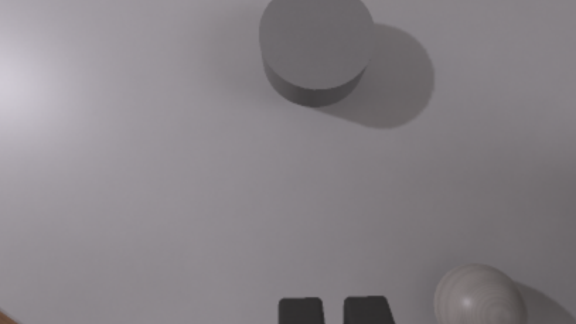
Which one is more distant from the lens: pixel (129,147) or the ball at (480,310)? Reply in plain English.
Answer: Of pixel (129,147) and the ball at (480,310), the one farther from the camera is pixel (129,147).
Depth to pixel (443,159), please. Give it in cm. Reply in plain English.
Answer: Along the camera's viewing axis, pixel (443,159) is 16.6 cm out.
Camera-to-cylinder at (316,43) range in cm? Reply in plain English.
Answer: Relative to the camera, the cylinder at (316,43) sits at a depth of 15.0 cm.
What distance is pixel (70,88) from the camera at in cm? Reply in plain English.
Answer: Measured from the camera, pixel (70,88) is 17.2 cm away.
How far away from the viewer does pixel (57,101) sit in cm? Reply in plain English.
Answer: Relative to the camera, pixel (57,101) sits at a depth of 17.1 cm.
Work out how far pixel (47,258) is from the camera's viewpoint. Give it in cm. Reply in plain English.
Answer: The depth of pixel (47,258) is 16.2 cm.
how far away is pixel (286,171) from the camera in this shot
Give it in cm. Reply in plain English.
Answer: Pixel (286,171) sits 16.6 cm from the camera.
